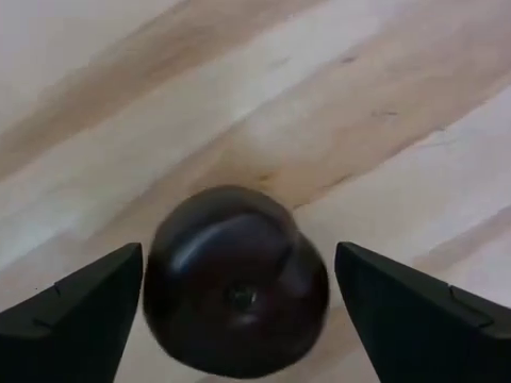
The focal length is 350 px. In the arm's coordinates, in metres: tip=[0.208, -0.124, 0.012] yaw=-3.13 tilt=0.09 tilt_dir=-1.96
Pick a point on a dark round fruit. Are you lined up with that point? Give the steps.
Dark round fruit: at (233, 279)
Where the gripper would land: (242, 254)
Gap right in the picture ~ -0.005 m
Gap up in the picture ~ 0.002 m
Picture right, in the arm's axes = (cos(yaw), sin(yaw)) = (cos(-3.13), sin(-3.13)) = (-1.000, -0.012)
Picture up, in the arm's axes = (-sin(yaw), cos(yaw)) = (0.012, -1.000)
Move = gap right * picture right + gap up * picture up = -0.005 * (-1.000, -0.012) + 0.002 * (0.012, -1.000) = (0.005, -0.002) m
Goal = tip + move = (0.208, -0.124) + (0.005, -0.002) = (0.213, -0.126) m
Length of the move = sqrt(0.005**2 + (-0.002)**2) = 0.005 m
Lined up (within 0.02 m)? 0.005 < 0.02, so yes
